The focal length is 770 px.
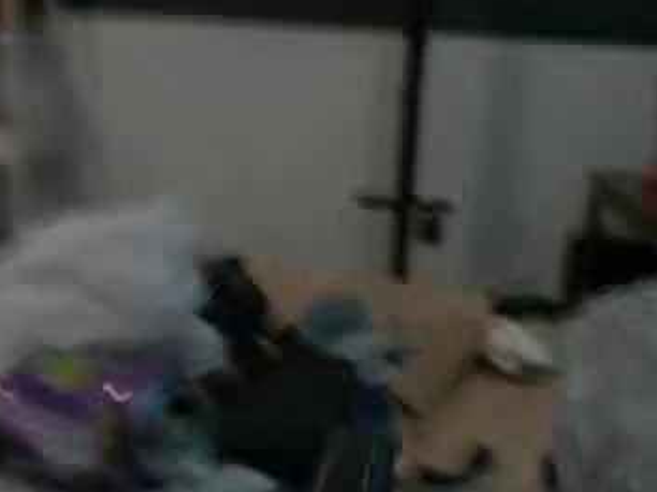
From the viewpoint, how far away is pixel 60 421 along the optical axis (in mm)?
402

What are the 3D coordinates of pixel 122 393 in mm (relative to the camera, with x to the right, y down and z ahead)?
(-107, 78, 409)

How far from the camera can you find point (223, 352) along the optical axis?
58.8cm

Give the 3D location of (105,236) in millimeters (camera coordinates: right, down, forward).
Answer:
(-158, -6, 569)

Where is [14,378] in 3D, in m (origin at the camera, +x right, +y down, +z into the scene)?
(-0.175, 0.075, 0.442)

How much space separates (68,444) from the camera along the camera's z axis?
1.271 ft

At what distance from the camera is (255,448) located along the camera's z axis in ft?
1.432

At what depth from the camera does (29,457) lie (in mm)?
397

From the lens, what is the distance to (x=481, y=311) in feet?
2.337

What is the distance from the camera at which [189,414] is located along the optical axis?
41.4 cm

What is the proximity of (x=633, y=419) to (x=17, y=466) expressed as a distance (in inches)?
15.53

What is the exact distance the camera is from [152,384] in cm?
41.8

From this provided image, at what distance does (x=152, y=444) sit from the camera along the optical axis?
39.1cm
